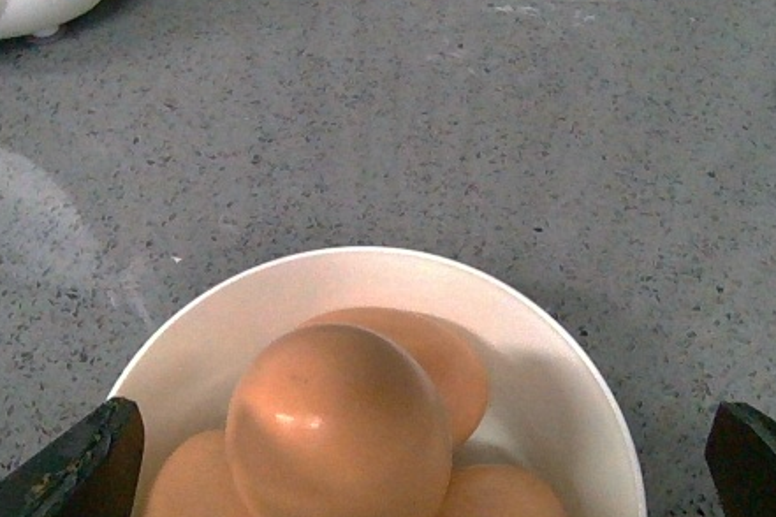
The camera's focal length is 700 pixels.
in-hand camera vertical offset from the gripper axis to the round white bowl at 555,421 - 5 cm down.
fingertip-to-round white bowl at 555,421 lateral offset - 4 cm to the right.
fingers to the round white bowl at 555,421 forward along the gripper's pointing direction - 5 cm.
